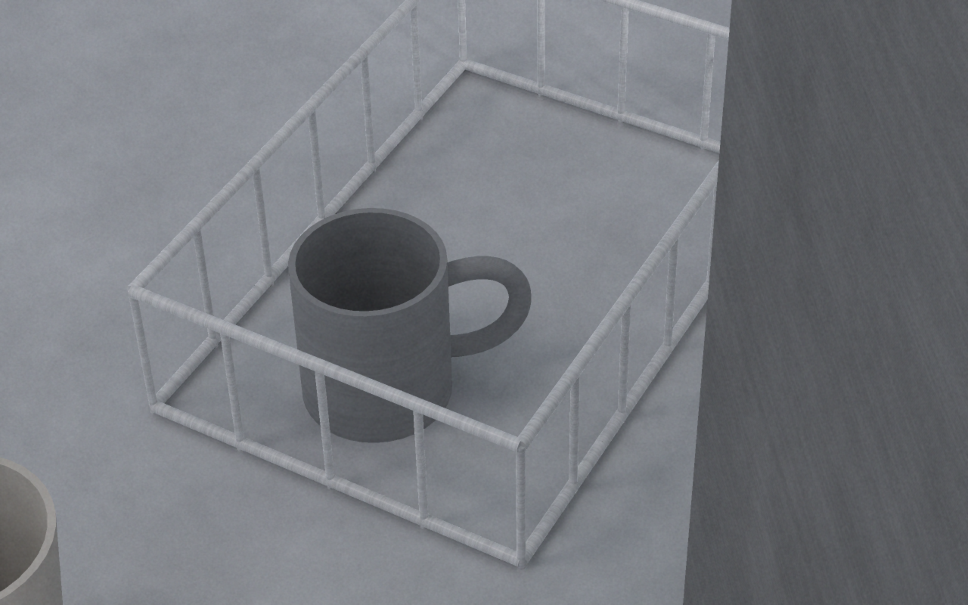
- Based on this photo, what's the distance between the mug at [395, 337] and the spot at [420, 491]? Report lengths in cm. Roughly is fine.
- 6 cm
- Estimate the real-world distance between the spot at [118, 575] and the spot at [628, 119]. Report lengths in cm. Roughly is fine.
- 36 cm
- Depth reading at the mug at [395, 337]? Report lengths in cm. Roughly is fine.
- 86 cm
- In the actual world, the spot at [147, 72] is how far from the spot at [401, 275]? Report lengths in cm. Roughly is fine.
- 25 cm
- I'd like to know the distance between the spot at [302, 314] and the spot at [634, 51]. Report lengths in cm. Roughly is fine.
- 31 cm
